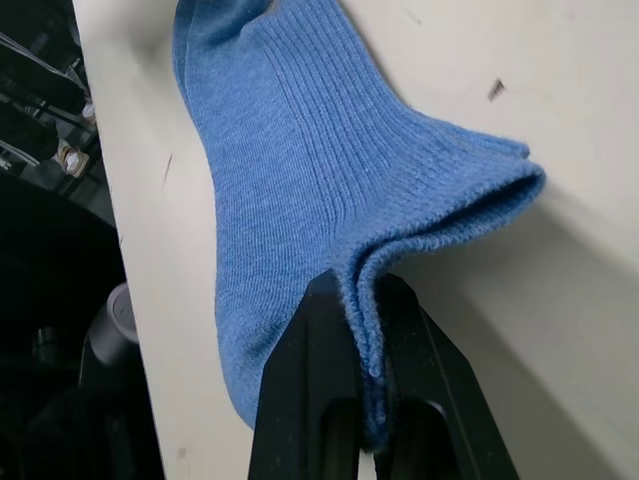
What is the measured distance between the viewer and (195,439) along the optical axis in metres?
0.136

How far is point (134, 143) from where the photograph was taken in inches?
8.73

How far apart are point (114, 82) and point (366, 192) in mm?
234

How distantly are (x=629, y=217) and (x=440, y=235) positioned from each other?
2.10 inches

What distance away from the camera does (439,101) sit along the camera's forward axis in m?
0.123

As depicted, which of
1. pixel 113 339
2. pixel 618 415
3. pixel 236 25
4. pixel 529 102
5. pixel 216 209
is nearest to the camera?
pixel 618 415

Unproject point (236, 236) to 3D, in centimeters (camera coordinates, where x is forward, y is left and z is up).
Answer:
(13.1, 2.7, 0.1)

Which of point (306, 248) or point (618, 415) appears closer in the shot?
point (618, 415)

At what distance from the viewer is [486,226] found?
7.2 cm

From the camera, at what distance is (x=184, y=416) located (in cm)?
14.2

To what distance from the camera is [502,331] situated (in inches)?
3.75

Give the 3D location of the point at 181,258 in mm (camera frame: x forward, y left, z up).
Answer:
(169, 59, -8)

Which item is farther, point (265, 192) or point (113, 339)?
point (113, 339)

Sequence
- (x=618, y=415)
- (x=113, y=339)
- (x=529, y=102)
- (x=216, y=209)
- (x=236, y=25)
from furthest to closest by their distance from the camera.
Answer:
(x=113, y=339) > (x=236, y=25) > (x=216, y=209) > (x=529, y=102) > (x=618, y=415)

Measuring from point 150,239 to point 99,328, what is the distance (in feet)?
0.695

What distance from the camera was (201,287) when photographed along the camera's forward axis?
157mm

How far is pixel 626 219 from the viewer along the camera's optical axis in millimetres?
89

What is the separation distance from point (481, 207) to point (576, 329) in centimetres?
4.2

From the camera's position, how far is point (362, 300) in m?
0.069

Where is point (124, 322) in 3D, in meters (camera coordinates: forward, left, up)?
(0.332, 0.164, -0.070)

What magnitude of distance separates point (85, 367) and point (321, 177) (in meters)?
0.312

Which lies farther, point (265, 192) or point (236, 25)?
point (236, 25)
